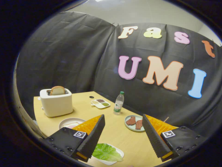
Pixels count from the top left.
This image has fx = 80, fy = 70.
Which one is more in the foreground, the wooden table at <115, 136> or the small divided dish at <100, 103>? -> the wooden table
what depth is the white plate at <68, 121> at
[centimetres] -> 34.3 cm
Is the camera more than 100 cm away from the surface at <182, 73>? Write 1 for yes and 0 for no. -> 0
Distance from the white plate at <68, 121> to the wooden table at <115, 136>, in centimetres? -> 29.2 cm
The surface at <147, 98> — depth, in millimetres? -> 663 mm
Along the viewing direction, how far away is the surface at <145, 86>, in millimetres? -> 677 mm
